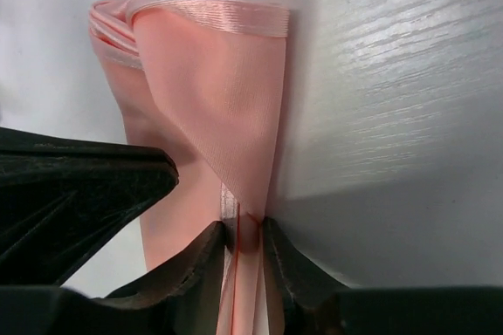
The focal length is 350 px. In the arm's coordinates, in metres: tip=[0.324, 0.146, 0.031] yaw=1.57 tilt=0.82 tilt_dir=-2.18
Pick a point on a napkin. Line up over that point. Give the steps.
Napkin: at (211, 85)
Where the gripper would land: (243, 227)
Offset right in the image ~ -0.003 m
Offset up in the image ~ 0.060 m
Image right, in the arm's axes = (cos(yaw), sin(yaw)) = (cos(1.57), sin(1.57)) = (0.001, 1.000)
Image up, in the arm's axes = (-sin(yaw), cos(yaw)) = (-1.000, 0.001)
Move = offset right * image right + offset up * image up = -0.003 * (0.001, 1.000) + 0.060 * (-1.000, 0.001) = (-0.060, -0.003) m
New position = tip + move = (0.324, 0.146) + (-0.060, -0.003) = (0.264, 0.143) m
Length of the move = sqrt((-0.060)**2 + (-0.003)**2) = 0.060 m
Lined up to begin with (within 0.02 m)? 0.060 >= 0.02, so no
